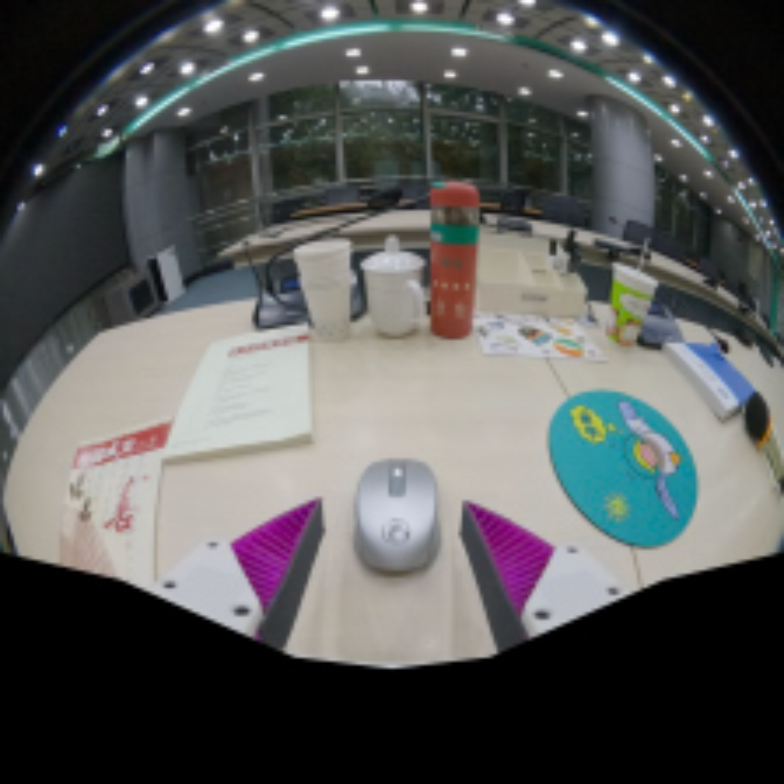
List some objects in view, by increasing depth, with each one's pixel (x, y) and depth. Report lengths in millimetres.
- silver computer mouse: [397, 526], 190 mm
- teal round mouse pad: [617, 460], 243 mm
- red bottle: [453, 204], 326 mm
- white paper notepad: [250, 390], 347 mm
- white lidded mug: [390, 274], 376 mm
- white paper cup: [327, 302], 409 mm
- sticker sheet: [495, 334], 449 mm
- beige box: [519, 281], 504 mm

